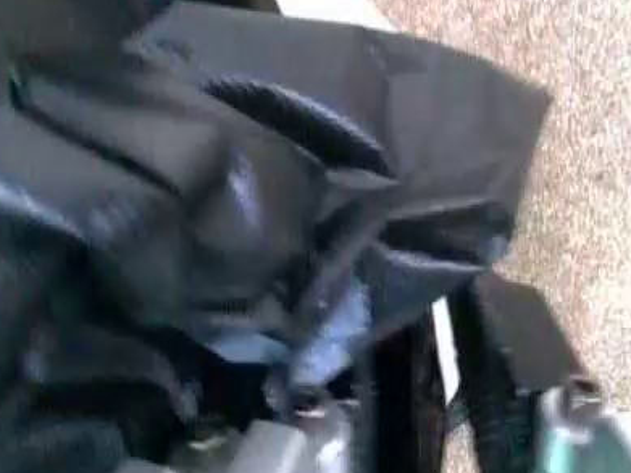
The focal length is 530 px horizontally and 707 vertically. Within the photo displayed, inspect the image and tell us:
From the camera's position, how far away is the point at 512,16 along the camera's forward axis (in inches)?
11.43

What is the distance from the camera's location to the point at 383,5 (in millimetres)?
333

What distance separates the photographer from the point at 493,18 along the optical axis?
0.296m

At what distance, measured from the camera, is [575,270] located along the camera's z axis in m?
0.269

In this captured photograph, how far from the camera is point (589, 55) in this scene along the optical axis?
0.269 m

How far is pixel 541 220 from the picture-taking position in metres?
0.279

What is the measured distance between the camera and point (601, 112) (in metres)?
0.265

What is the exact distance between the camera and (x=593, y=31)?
0.268 metres

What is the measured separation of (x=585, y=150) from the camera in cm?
26.9
